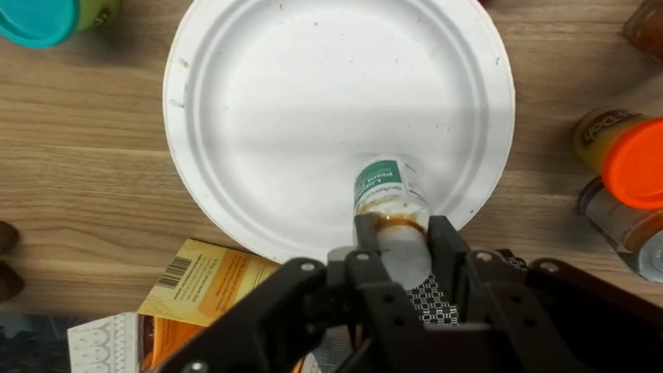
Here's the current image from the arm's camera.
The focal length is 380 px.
Seen from the camera, the white green-labelled bottle at pixel (392, 206) lies at a depth of 17.6 centimeters.
The round white plate at pixel (331, 83) sits 24.5 centimeters from the camera.
The range from the camera to pixel (516, 133) is 25.2 centimeters.
Pixel (445, 232) sits 14.9 centimeters from the camera.
